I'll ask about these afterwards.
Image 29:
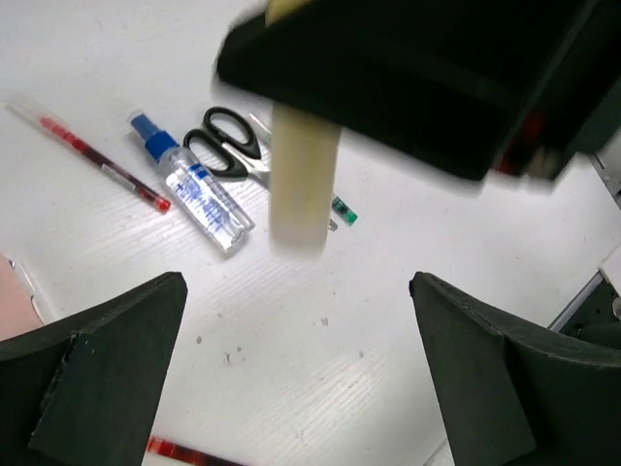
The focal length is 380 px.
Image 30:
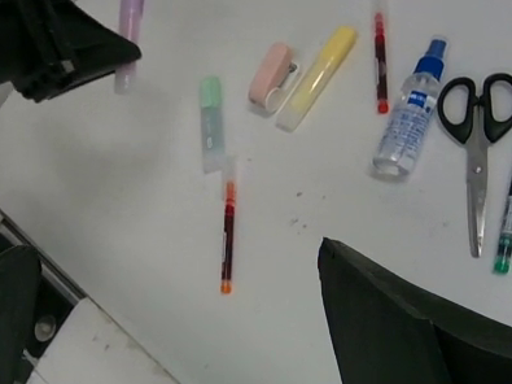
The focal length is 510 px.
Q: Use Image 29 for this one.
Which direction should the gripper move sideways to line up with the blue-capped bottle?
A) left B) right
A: A
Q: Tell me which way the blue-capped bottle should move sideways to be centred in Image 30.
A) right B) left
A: B
